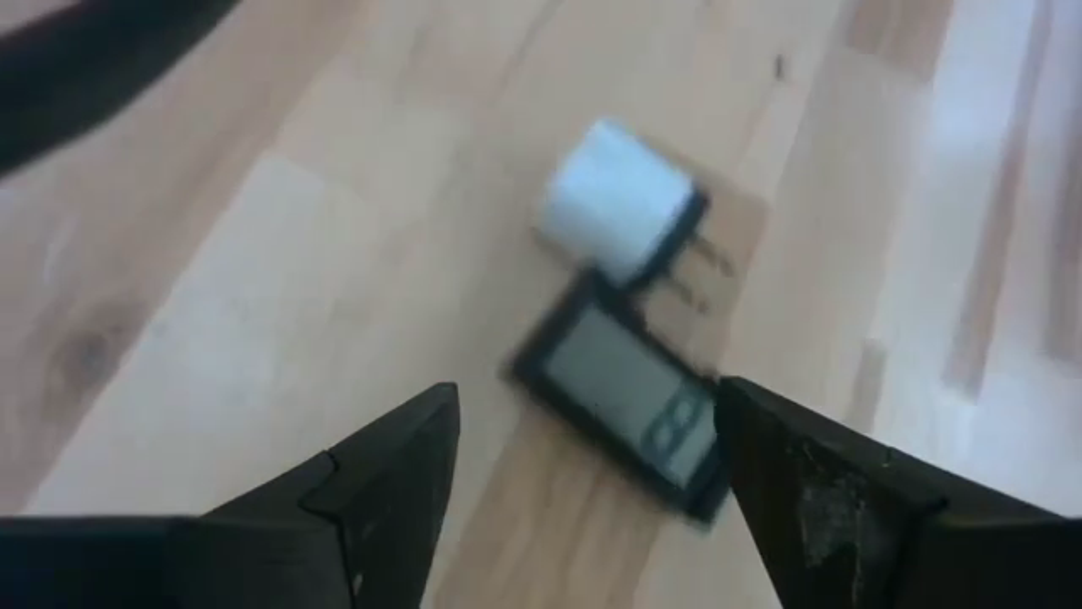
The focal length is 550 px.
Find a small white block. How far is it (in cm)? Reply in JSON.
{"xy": [617, 222], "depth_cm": 12.8}
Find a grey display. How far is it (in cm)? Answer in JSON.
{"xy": [629, 415], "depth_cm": 13.5}
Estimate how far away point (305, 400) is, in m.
0.13
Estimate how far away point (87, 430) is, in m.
0.12
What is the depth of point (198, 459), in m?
0.12
